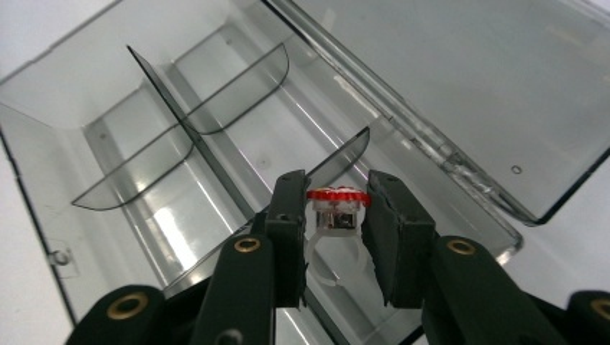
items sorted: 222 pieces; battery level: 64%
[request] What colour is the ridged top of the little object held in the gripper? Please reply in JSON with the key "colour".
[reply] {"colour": "red"}
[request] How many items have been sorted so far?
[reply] 222 pieces
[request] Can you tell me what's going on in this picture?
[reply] A dark gripper is holding a small object over an open, clear plastic box with dividers inside.
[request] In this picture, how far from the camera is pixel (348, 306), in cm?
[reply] 12.6cm
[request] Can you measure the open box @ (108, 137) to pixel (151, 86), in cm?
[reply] 3.8cm
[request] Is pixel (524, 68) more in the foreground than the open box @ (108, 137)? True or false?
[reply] true
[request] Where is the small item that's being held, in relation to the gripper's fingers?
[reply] Between the two fingers
